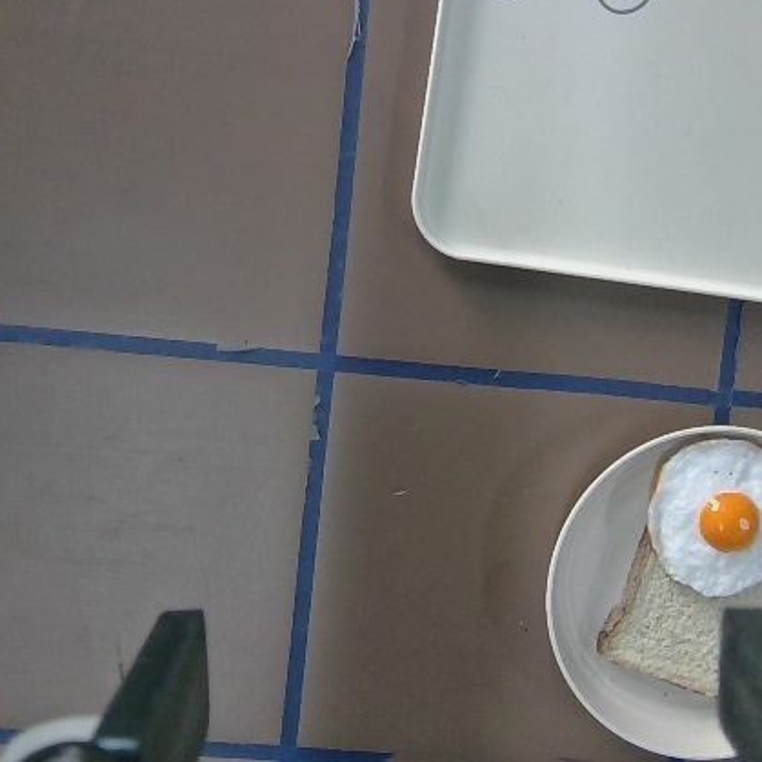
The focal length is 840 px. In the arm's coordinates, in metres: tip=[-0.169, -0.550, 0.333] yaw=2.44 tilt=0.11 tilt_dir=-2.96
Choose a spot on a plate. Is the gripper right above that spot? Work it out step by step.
Plate: pixel (670, 721)
Going straight down, the gripper lands at: (375, 413)
Error right in the picture ≈ 0.175 m
Error up in the picture ≈ -0.191 m
Picture right, in the arm's axes = (cos(yaw), sin(yaw)) = (cos(2.44), sin(2.44)) = (-0.764, 0.645)
Picture up, in the arm's axes = (-sin(yaw), cos(yaw)) = (-0.645, -0.764)
Move = error right · picture right + error up · picture up = 0.175 · (-0.764, 0.645) + (-0.191) · (-0.645, -0.764) = (-0.011, 0.259) m
New position = tip + move = (-0.169, -0.550) + (-0.011, 0.259) = (-0.180, -0.291) m
Length of the move = √((-0.011)² + 0.259²) = 0.259 m
Lined up (within 0.02 m)? 0.259 ≥ 0.02, so no
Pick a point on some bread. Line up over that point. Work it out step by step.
Bread: pixel (662, 633)
Going straight down, the gripper lands at: (375, 413)
Error right in the picture ≈ 0.166 m
Error up in the picture ≈ -0.133 m
Picture right, in the arm's axes = (cos(yaw), sin(yaw)) = (cos(2.44), sin(2.44)) = (-0.764, 0.645)
Picture up, in the arm's axes = (-sin(yaw), cos(yaw)) = (-0.645, -0.764)
Move = error right · picture right + error up · picture up = 0.166 · (-0.764, 0.645) + (-0.133) · (-0.645, -0.764) = (-0.041, 0.209) m
New position = tip + move = (-0.169, -0.550) + (-0.041, 0.209) = (-0.210, -0.341) m
Length of the move = √((-0.041)² + 0.209²) = 0.213 m
Lined up before moving (within 0.02 m)? 0.213 ≥ 0.02, so no
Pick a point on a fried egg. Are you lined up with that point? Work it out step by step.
Fried egg: pixel (726, 506)
Going straight down, the gripper lands at: (375, 413)
Error right in the picture ≈ 0.197 m
Error up in the picture ≈ -0.055 m
Picture right, in the arm's axes = (cos(yaw), sin(yaw)) = (cos(2.44), sin(2.44)) = (-0.764, 0.645)
Picture up, in the arm's axes = (-sin(yaw), cos(yaw)) = (-0.645, -0.764)
Move = error right · picture right + error up · picture up = 0.197 · (-0.764, 0.645) + (-0.055) · (-0.645, -0.764) = (-0.115, 0.169) m
New position = tip + move = (-0.169, -0.550) + (-0.115, 0.169) = (-0.284, -0.381) m
Length of the move = √((-0.115)² + 0.169²) = 0.204 m
Lined up (within 0.02 m)? 0.204 ≥ 0.02, so no
